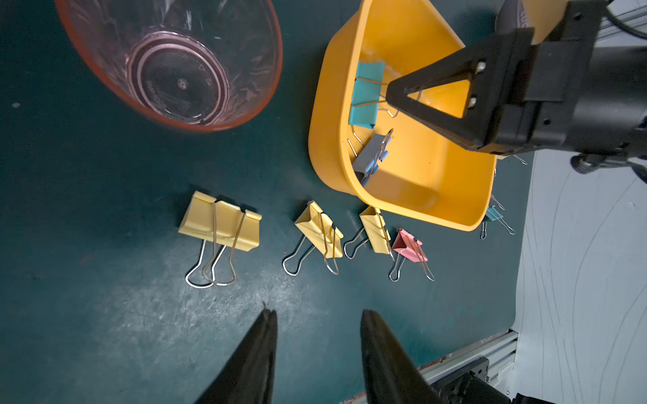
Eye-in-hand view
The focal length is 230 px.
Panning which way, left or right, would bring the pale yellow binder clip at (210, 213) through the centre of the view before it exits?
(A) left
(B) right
(A) left
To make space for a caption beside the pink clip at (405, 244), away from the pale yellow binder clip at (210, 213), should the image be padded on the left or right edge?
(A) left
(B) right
(B) right
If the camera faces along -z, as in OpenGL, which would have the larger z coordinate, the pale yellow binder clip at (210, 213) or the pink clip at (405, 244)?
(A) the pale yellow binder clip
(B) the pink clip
(A) the pale yellow binder clip
